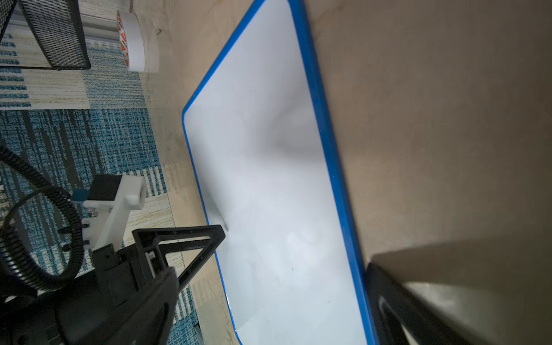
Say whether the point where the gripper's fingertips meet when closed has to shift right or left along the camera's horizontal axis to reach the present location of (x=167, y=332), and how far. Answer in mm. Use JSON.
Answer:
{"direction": "left", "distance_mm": 49}

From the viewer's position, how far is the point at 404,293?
7.5cm

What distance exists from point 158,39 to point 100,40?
0.985 feet

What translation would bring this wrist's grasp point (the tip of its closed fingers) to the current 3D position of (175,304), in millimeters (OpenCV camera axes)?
(-49, 11, 0)

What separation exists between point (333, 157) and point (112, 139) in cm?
54.8

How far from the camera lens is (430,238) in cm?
7.7

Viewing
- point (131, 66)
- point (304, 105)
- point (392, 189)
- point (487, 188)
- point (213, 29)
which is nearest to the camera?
point (487, 188)

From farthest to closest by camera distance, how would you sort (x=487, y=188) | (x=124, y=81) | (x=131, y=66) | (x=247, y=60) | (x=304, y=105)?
1. (x=124, y=81)
2. (x=131, y=66)
3. (x=247, y=60)
4. (x=304, y=105)
5. (x=487, y=188)

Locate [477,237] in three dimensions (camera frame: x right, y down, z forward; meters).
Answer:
(0.070, 0.021, 0.066)

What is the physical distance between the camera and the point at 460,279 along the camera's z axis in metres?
0.072

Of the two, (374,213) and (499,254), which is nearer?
(499,254)

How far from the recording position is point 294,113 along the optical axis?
0.376 feet

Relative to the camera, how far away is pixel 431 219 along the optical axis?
0.246 feet

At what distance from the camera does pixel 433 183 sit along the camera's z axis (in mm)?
72

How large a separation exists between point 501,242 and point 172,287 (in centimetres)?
12.8

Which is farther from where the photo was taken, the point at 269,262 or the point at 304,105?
the point at 269,262

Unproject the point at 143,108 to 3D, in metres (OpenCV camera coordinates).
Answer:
(-0.333, -0.150, 0.499)

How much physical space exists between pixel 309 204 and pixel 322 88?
0.063 meters

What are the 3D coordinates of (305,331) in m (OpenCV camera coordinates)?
(0.025, 0.117, 0.150)

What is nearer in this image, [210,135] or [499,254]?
[499,254]

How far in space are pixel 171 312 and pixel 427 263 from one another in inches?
4.50

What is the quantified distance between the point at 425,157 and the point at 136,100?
0.601 metres

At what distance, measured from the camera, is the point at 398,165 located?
0.262 ft

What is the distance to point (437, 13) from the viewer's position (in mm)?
62

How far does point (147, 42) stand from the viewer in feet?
1.082

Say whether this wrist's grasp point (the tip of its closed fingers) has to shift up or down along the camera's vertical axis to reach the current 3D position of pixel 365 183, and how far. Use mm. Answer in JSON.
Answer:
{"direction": "up", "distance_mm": 45}

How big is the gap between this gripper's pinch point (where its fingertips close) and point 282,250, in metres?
0.056
